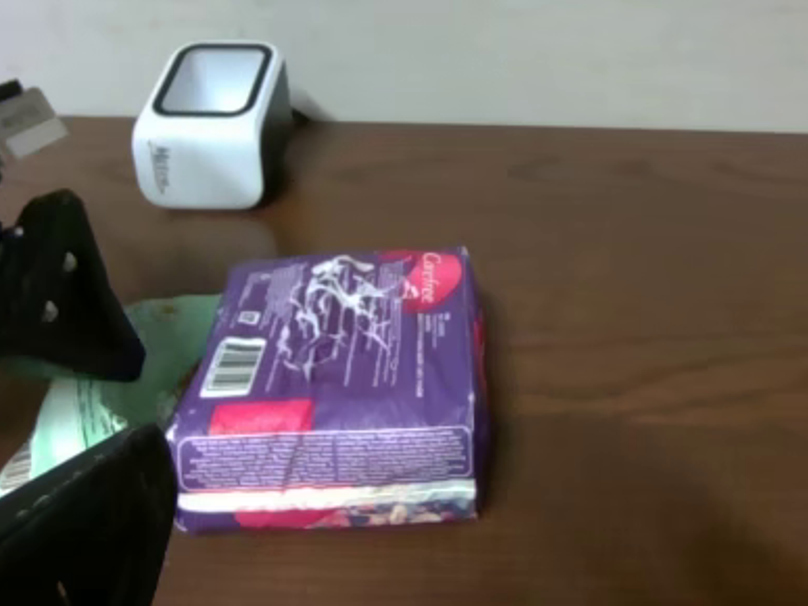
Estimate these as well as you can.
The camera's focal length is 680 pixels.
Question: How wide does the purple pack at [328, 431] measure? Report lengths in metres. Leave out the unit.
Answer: 0.112

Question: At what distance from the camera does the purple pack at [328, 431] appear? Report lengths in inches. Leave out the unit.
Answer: 9.5

